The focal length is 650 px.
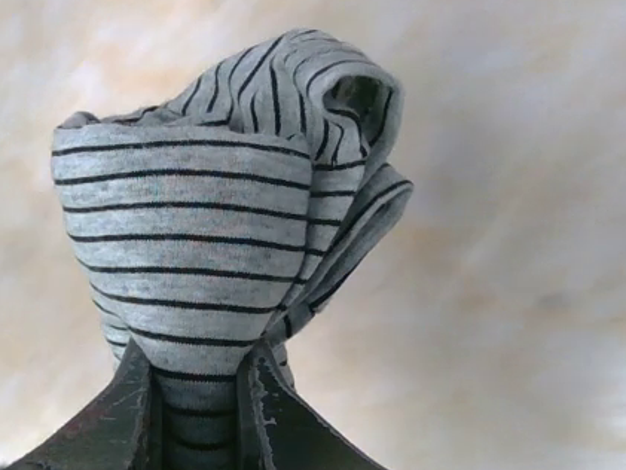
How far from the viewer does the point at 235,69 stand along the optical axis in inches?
5.20

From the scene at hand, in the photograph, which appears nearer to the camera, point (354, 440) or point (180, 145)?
point (180, 145)

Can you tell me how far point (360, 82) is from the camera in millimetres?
128

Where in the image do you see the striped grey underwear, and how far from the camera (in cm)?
[220, 213], 11.1 cm

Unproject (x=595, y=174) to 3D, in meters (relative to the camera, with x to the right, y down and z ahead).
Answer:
(0.088, -0.019, 0.218)

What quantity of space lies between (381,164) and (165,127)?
4.4 cm

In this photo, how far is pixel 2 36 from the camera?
0.952ft

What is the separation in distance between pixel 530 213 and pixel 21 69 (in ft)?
0.747

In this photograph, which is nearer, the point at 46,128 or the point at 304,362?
the point at 304,362

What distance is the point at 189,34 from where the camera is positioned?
26.0 cm

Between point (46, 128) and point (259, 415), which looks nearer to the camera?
point (259, 415)

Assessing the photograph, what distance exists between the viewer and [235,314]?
0.114m

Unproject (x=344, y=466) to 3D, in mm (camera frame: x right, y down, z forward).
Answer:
(3, 27, 76)

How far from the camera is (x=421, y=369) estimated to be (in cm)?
23.5

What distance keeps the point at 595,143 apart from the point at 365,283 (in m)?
0.087

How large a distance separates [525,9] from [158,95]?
0.141 meters

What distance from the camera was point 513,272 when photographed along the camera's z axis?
0.226m

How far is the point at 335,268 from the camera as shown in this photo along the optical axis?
132 millimetres
